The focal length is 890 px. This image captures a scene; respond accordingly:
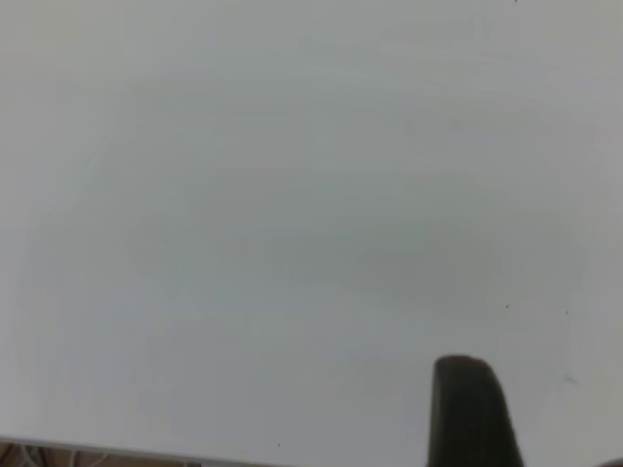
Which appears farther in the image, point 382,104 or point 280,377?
point 382,104

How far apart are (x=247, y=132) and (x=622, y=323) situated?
24.7 cm

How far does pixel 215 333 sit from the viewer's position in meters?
0.499

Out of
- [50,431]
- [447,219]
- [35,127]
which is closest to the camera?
[50,431]

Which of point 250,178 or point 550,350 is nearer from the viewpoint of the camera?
point 550,350

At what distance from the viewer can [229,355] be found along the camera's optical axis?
1.617ft

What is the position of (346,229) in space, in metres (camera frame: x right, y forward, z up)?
(0.021, 0.523, 0.002)

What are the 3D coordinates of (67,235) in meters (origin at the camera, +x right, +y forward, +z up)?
(-0.144, 0.530, -0.001)

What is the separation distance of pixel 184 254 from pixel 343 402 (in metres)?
0.127

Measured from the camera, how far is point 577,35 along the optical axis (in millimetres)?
573

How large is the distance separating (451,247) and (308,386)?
0.115m

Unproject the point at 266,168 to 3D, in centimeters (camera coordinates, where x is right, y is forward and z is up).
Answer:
(-2.8, 54.3, 4.0)

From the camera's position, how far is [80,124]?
0.564 m

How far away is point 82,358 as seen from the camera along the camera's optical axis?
49.7cm

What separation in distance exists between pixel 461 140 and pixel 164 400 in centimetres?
23.3

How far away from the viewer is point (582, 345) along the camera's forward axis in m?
0.485

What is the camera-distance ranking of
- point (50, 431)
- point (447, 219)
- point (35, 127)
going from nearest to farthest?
point (50, 431) < point (447, 219) < point (35, 127)

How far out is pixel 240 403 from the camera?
0.481m

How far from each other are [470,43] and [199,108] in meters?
0.180

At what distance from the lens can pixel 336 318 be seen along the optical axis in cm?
49.9

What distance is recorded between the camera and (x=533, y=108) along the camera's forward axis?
55.2cm

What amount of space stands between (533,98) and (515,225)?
0.295 ft

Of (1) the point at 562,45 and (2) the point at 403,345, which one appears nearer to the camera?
(2) the point at 403,345
